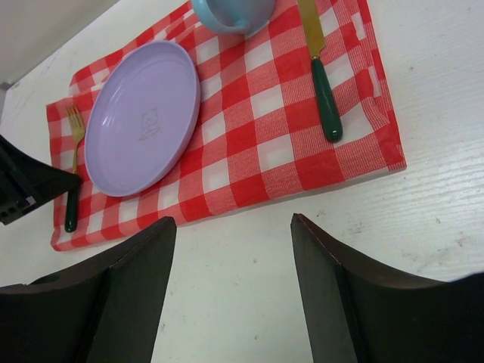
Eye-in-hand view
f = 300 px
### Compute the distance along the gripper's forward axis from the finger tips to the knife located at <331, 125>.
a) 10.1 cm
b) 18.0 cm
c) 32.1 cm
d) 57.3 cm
a

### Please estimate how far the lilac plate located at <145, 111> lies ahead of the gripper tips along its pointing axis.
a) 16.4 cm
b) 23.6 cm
b

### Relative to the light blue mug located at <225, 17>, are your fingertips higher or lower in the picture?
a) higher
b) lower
b

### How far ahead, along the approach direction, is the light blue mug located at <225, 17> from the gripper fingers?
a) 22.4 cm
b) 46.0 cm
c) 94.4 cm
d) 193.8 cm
a

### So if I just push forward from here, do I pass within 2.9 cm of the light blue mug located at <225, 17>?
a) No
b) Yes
b

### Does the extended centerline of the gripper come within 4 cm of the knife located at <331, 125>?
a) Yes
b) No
b

